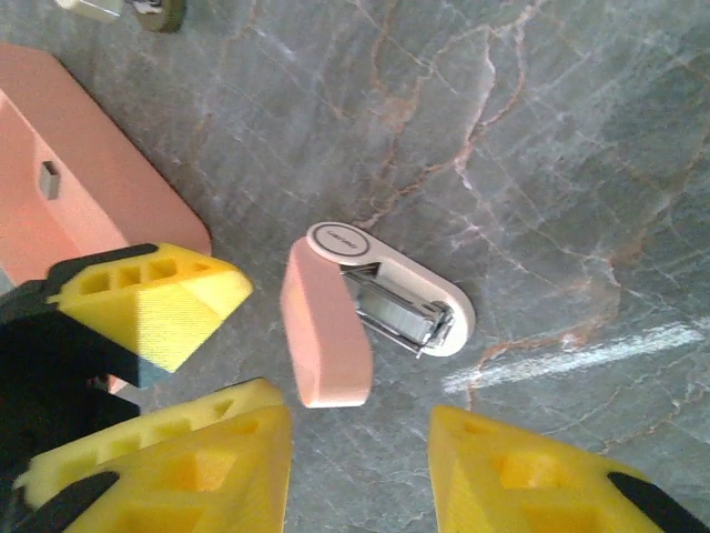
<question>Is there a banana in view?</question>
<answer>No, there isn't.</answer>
<question>how far is it point (241, 76) to the spot near (405, 313)</question>
<answer>approx. 0.116 metres</answer>
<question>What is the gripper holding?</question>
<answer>The gripper doesn't appear to be holding anything.</answer>
<question>how far is the stapler near (377, 305) from point (294, 409) in real life</question>
<answer>approx. 0.104 metres</answer>
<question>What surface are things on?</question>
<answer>A grey, marble-patterned surface with veins.</answer>
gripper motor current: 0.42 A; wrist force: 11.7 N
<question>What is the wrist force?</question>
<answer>11.7 N</answer>
<question>What is the distance between the camera and the stapler near (377, 305)?</question>
<answer>approx. 0.154 metres</answer>
